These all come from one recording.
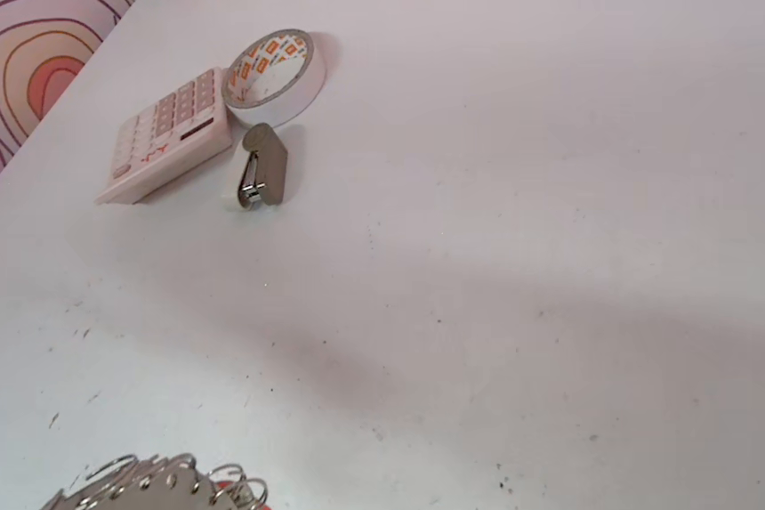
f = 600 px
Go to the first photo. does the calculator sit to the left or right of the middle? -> left
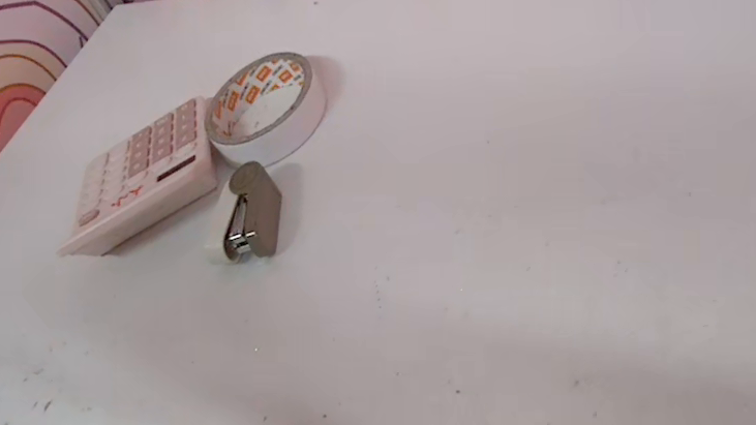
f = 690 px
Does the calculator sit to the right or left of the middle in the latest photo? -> left
